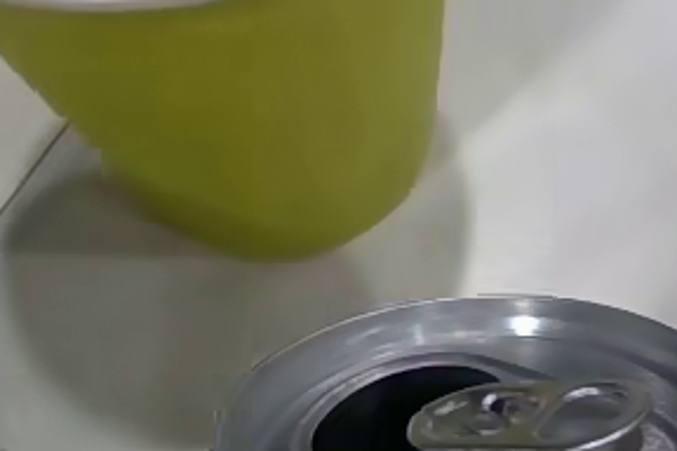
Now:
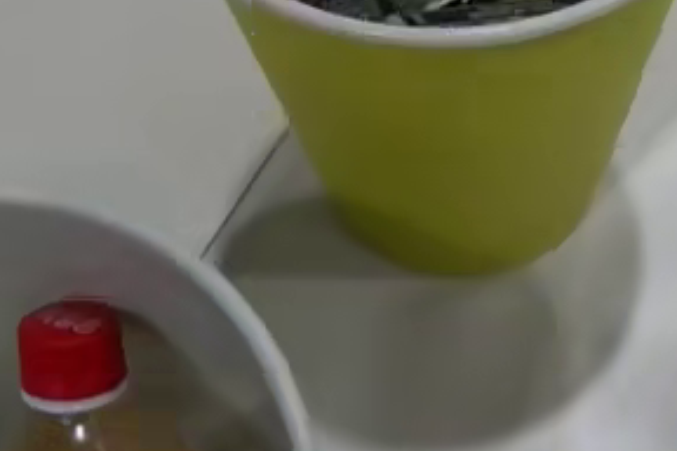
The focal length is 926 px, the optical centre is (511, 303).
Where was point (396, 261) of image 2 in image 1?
[196, 238]
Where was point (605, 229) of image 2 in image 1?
[431, 205]
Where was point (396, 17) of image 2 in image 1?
out of view
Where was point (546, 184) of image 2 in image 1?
[324, 159]
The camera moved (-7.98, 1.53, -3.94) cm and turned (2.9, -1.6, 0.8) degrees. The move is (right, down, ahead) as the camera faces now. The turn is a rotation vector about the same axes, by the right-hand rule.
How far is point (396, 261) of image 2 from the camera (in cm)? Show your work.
Match in image 1: (196, 238)
Lens distortion: small
Without the rotation = (196, 238) rotated by (-2.9, 1.6, -0.8) degrees = (225, 290)
Disparity in x = 225 - 396 = -171 px
Pixels from centre = 225 - 511 = -286 px
Depth = (focal length * move right - pixels from centre * move ahead) / disparity = (926 * (-7.98) - (-286) * (-3.94)) / (-171) = (-7389.48 - 1126.84) / (-171) = -8516.32 / (-171) = 49.8 cm
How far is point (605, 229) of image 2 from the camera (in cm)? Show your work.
Match in image 1: (431, 205)
Lens distortion: small
Without the rotation = (431, 205) rotated by (-2.9, 1.6, -0.8) degrees = (456, 253)
Disparity in x = 456 - 605 = -149 px
Pixels from centre = 456 - 511 = -55 px
Depth = (focal length * move right - pixels from centre * move ahead) / disparity = (926 * (-7.98) - (-55) * (-3.94)) / (-149) = (-7389.48 - 216.7) / (-149) = -7606.18 / (-149) = 51.0 cm
